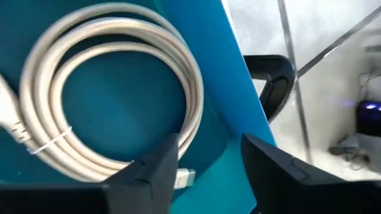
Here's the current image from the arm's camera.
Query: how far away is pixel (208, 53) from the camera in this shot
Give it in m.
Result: 0.16 m
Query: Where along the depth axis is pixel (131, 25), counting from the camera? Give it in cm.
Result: 13 cm
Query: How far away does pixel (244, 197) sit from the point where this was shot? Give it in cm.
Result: 20 cm
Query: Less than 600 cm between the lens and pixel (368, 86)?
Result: Yep
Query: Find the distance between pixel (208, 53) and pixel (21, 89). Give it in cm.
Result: 13 cm
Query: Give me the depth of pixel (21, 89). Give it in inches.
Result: 5 in
